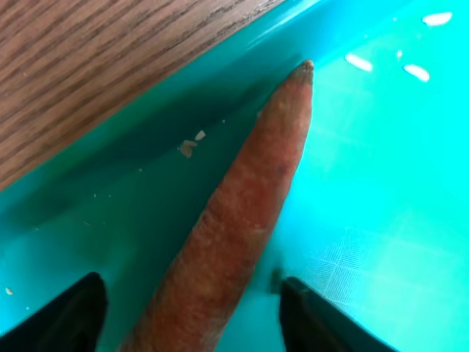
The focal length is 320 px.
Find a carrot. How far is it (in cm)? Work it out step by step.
Position in the image: (191, 307)
Edges: (209, 202), (267, 237)
Size in pixels = √((267 − 209)² + (237 − 202)²) = 68 px
True size ≈ 1.8 cm
Depth = focal length × true size ÷ size in pixels = 320 × 1.8 ÷ 68 = 8.5 cm
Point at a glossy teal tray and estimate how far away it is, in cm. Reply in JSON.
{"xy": [389, 235], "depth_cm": 9.4}
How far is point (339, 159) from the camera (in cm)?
9.0
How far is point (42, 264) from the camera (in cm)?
11.0
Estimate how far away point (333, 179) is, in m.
0.091
